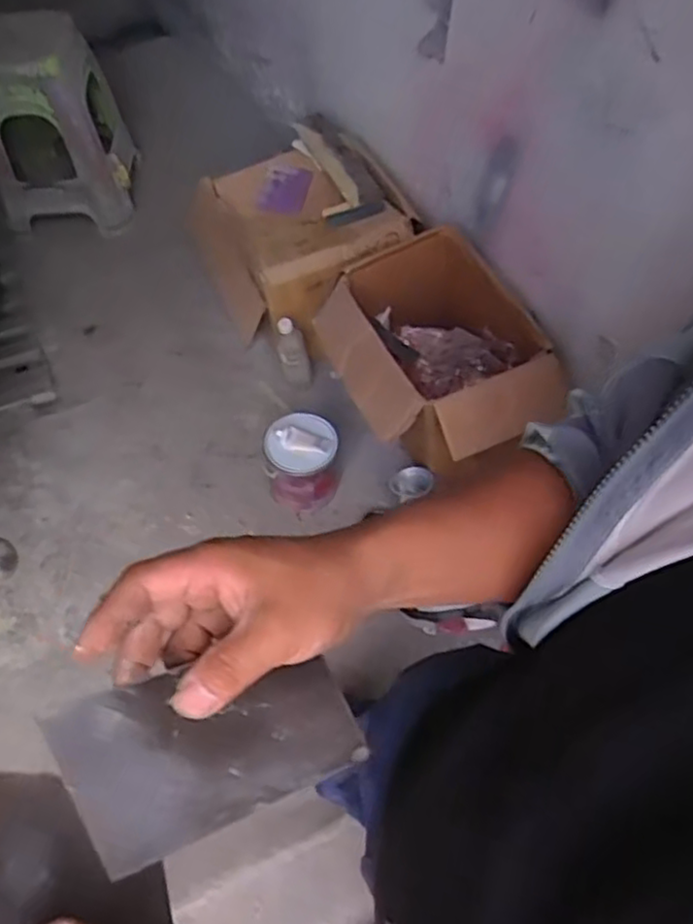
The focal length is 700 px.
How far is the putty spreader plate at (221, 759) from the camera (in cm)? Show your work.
Endpoints: (75, 807), (336, 680)
Actual size ≈ 13.2 cm
Size in pixels = √((336 - 75)² + (807 - 680)²) = 290 px
Depth = focal length · actual size / size in pixels = 700 · 13.2 / 290 = 31.9 cm
